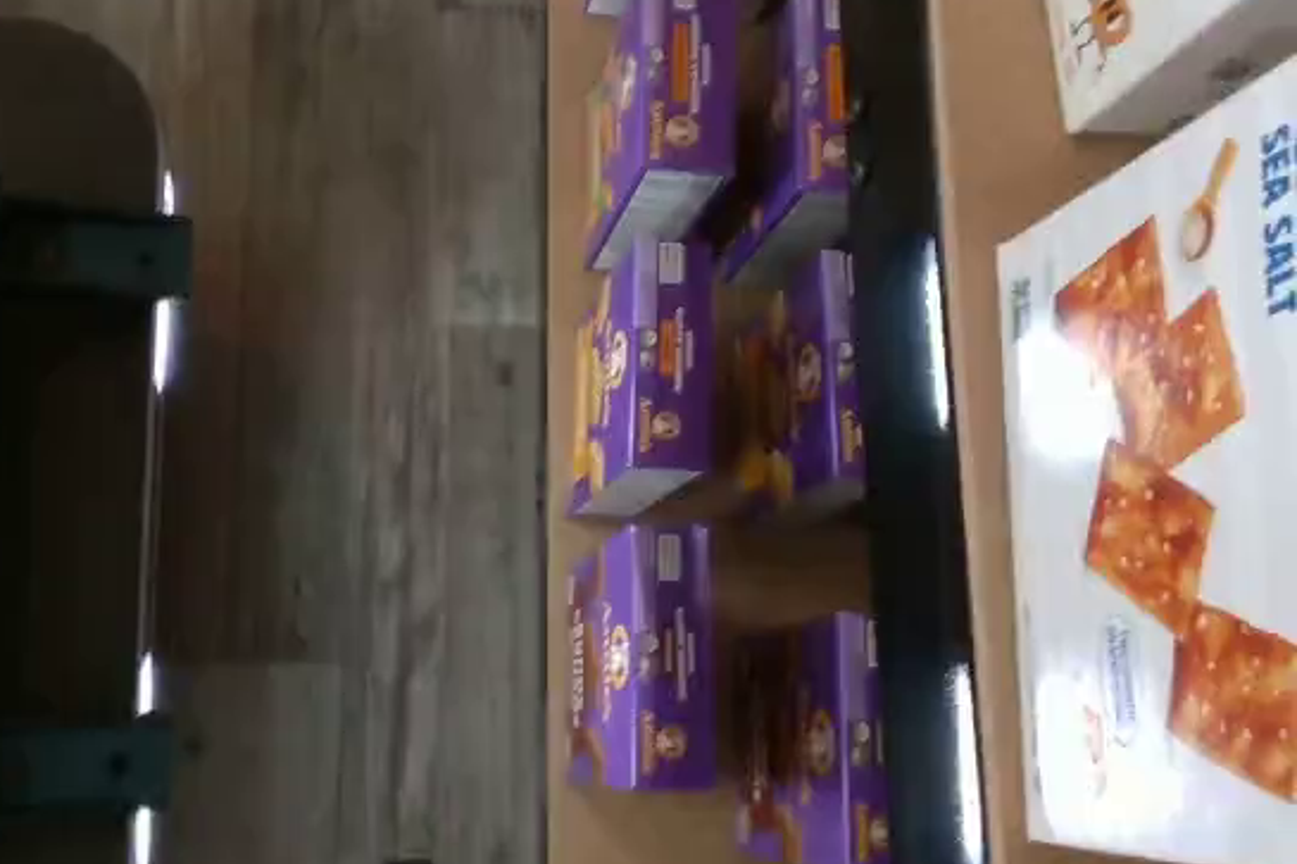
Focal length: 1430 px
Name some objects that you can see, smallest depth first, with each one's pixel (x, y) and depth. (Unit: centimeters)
1. purple snack box: [641, 708]; 77.1 cm
2. purple snack box: [650, 377]; 82.1 cm
3. purple snack box: [824, 436]; 84.6 cm

